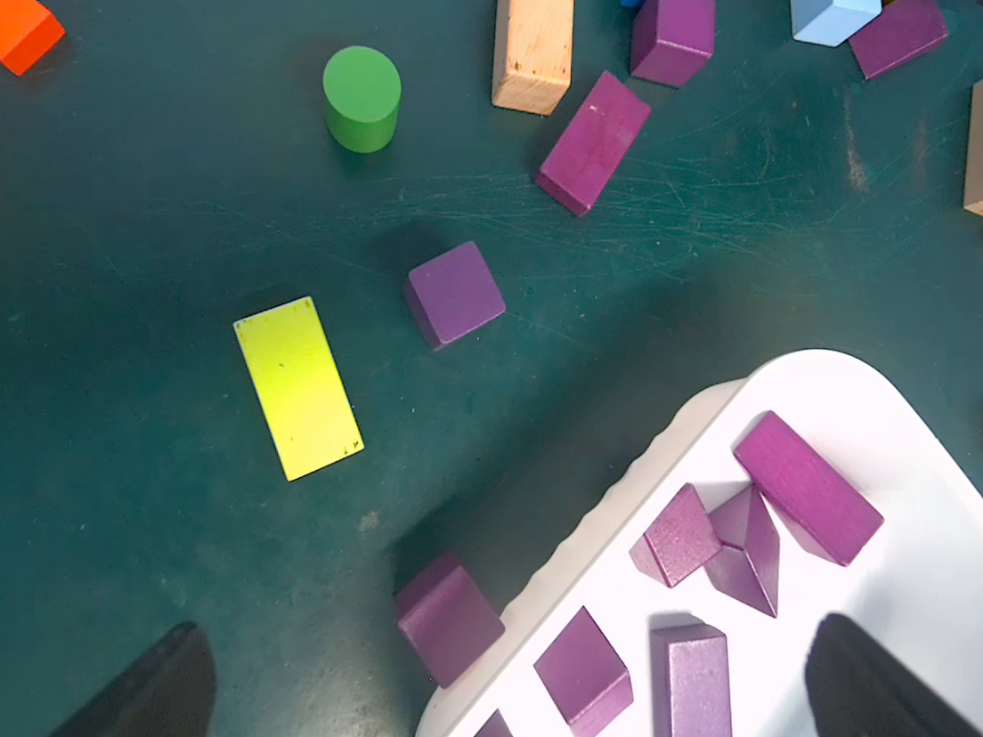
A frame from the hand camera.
- Before I pick it up, is the purple oblong brick at (x=800, y=483) wider than 1 cm? (yes/no)
- Yes.
- Along the viewing direction, how far away is the purple oblong brick at (x=800, y=483)? Reply in plain English.
- It's roughly 27.0 cm from the lens.
- What's the camera's distance to the purple cube at (x=587, y=153)? Reply in plain English.
- It's roughly 26.8 cm from the lens.
